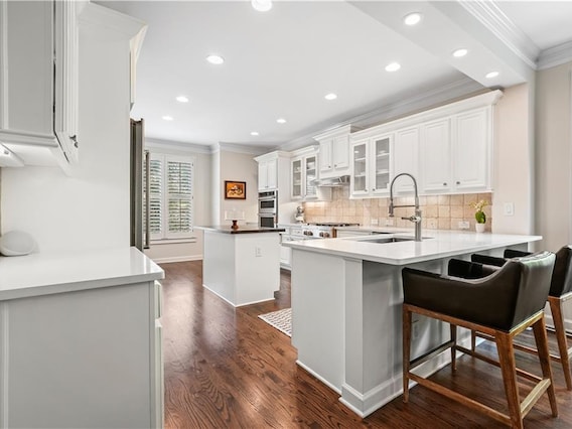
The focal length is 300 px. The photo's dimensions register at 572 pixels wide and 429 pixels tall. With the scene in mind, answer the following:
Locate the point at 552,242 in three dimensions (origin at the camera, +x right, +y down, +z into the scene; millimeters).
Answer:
(2525, 263, 2769)

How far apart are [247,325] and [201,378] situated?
2.98ft

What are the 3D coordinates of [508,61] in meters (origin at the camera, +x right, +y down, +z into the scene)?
(1.89, -1.30, 2.50)

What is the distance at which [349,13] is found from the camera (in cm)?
220

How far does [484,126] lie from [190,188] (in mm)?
5543

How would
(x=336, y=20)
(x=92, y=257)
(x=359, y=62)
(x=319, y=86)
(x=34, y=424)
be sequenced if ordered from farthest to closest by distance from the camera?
1. (x=319, y=86)
2. (x=359, y=62)
3. (x=336, y=20)
4. (x=92, y=257)
5. (x=34, y=424)

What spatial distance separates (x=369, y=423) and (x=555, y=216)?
104 inches

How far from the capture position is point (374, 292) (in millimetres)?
1658

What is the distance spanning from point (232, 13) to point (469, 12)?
1705mm

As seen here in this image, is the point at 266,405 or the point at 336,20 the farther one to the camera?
the point at 336,20

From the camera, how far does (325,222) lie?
5.54 m

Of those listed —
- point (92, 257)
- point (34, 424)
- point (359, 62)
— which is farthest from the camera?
point (359, 62)

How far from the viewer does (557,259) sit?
1.88 m

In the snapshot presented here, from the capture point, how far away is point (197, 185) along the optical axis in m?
6.76

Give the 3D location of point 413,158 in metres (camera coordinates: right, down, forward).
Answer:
(1.60, -0.70, 3.69)

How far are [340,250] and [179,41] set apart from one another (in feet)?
7.50

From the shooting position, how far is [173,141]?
6.28 m

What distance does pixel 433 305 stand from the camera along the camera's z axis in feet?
5.08

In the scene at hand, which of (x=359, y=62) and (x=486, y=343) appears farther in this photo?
(x=359, y=62)

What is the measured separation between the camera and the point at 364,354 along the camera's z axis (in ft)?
5.29

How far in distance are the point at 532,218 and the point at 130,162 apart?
3.61 metres

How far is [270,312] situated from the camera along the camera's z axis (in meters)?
3.24
